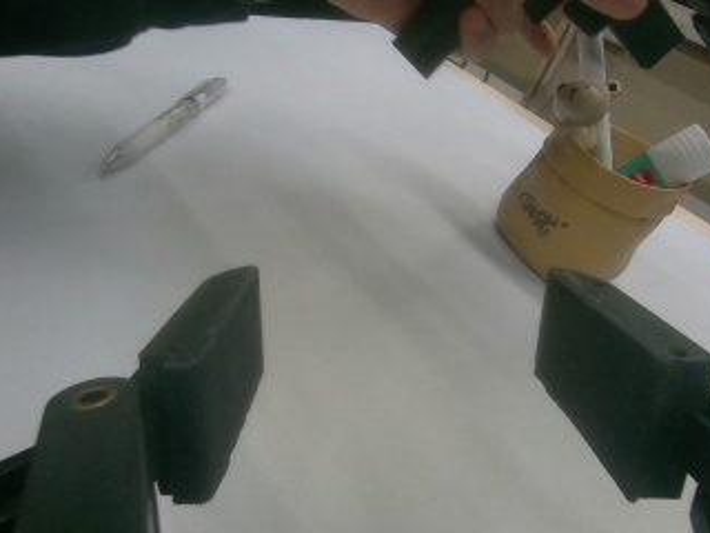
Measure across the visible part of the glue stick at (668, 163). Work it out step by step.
True size ≈ 2.4 cm
Edges: (658, 143), (679, 184)
Size in pixels = √((679 - 658)² + (184 - 143)²) = 46 px
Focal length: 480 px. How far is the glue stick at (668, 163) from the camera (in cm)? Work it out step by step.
Distance = focal length × true size / size in pixels = 480 × 2.4 / 46 = 25.0 cm
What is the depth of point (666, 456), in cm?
7.1
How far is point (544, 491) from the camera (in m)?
0.183
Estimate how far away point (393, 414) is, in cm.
19.1
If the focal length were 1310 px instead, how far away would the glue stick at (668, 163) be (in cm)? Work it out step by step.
Distance = focal length × true size / size in pixels = 1310 × 2.4 / 46 = 68.3 cm
